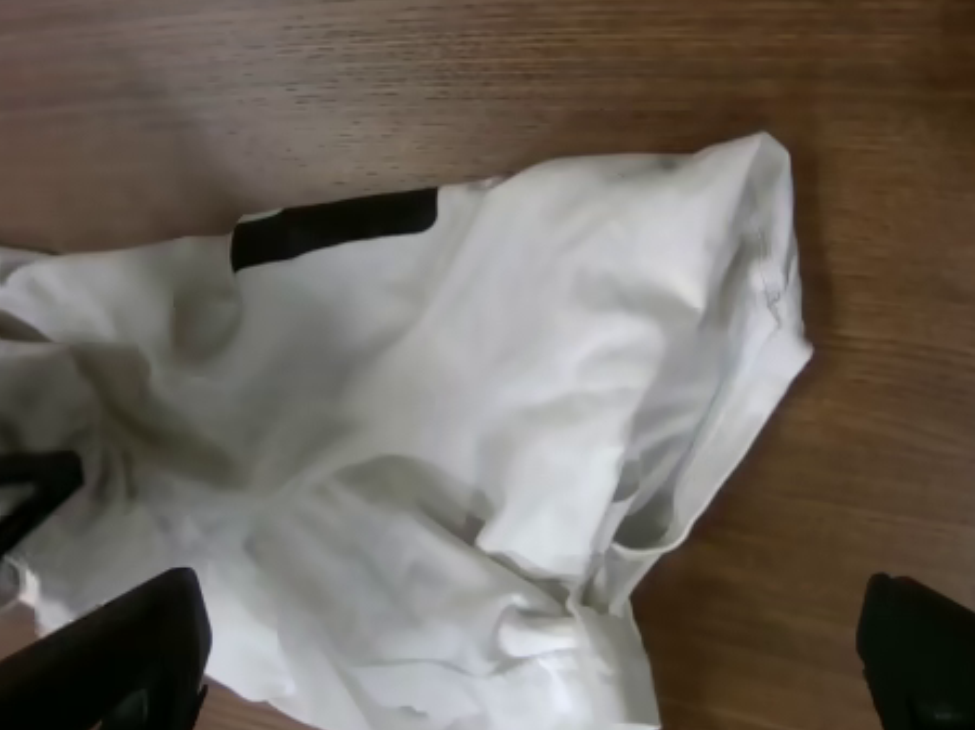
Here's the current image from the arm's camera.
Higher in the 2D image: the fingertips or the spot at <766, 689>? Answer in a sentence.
In the 2D image, the fingertips appear higher than the spot at <766, 689>.
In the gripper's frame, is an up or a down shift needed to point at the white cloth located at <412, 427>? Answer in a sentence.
To aim directly at the white cloth located at <412, 427>, the end effector must shift, in its own frame, down.
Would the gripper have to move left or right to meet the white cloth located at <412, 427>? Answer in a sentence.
With respect to the fingers, the white cloth located at <412, 427> is located on the left.
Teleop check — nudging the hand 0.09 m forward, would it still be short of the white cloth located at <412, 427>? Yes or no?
yes
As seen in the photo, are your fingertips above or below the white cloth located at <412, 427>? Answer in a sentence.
The fingertips appear below the white cloth located at <412, 427> in the photo.
